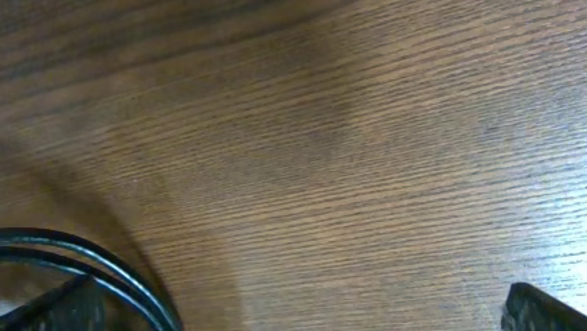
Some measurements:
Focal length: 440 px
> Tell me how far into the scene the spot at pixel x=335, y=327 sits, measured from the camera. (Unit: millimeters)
190 mm
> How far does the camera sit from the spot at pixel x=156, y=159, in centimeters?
18.7 cm
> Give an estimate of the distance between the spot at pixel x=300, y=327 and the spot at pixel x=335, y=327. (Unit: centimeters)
1.6 cm
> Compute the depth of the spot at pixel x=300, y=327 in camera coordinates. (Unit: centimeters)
19.4 cm
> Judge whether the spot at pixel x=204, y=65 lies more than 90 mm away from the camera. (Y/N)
Y
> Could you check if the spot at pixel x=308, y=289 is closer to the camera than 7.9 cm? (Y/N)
N
